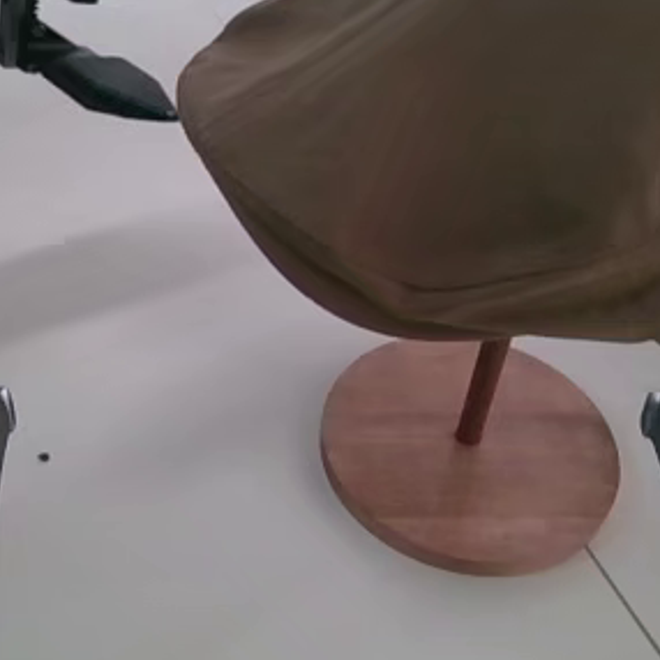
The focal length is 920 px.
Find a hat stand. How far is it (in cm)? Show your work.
Location: (506, 492)
Edges: (324, 456), (617, 456)
Apparent span = 617 − 324 = 293 px
True span ≈ 13.7 cm
Depth = focal length × true span ÷ apparent span = 920 × 13.7 ÷ 293 = 43.0 cm
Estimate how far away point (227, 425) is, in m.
0.446
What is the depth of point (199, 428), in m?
0.445
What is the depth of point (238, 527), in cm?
40.4
